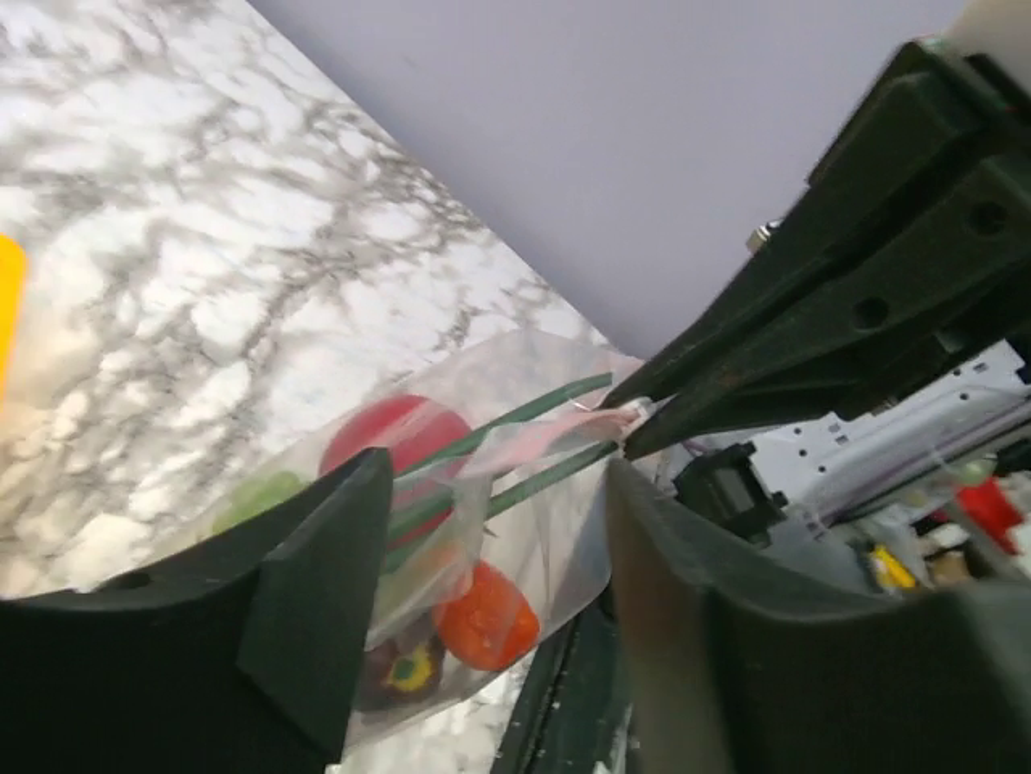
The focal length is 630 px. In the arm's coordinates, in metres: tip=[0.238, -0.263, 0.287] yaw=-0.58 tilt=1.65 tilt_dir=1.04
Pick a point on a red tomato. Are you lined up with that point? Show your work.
Red tomato: at (488, 628)
Spot straight below the gripper: (199, 759)
Error right in the picture ≈ 0.057 m
Error up in the picture ≈ 0.015 m
Picture right, in the arm's axes = (cos(yaw), sin(yaw)) = (cos(-0.58), sin(-0.58)) = (0.836, -0.548)
Picture up, in the arm's axes = (-sin(yaw), cos(yaw)) = (0.548, 0.836)
Move = error right × picture right + error up × picture up = 0.057 × (0.836, -0.548) + 0.015 × (0.548, 0.836) = (0.056, -0.019) m
Target = tip + move = (0.238, -0.263) + (0.056, -0.019) = (0.294, -0.282) m
Distance to move = √(0.056² + (-0.019)²) = 0.059 m
Lined up (within 0.02 m)? 0.059 ≥ 0.02, so no
